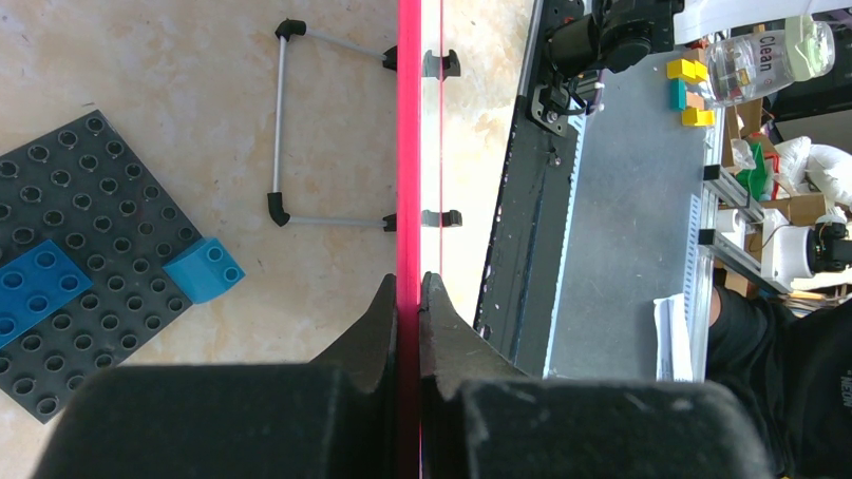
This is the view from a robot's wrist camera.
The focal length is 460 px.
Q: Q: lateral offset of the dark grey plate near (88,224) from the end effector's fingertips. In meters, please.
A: Probably 0.188 m to the left.
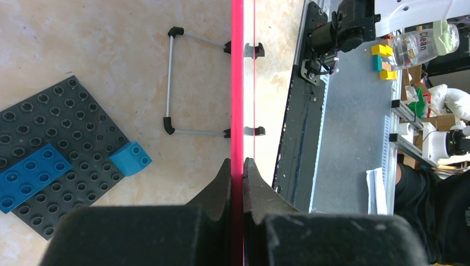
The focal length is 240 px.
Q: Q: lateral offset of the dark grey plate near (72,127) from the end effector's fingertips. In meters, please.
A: Probably 0.185 m to the left.
